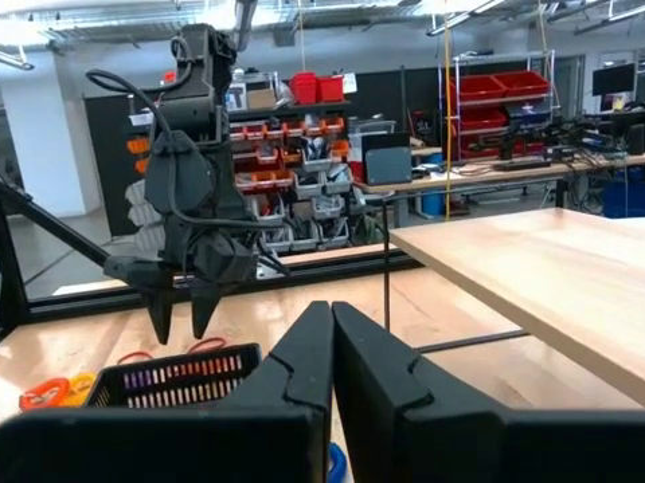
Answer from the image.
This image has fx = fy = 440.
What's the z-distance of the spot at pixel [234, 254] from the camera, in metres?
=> 0.446 metres.
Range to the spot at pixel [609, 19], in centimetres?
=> 458.9 centimetres.
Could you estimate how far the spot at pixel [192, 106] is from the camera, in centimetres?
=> 46.0 centimetres.
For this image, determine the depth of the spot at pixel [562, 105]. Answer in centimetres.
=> 479.5 centimetres.
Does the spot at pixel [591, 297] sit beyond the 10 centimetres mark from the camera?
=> Yes.
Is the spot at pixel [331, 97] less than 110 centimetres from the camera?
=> No.
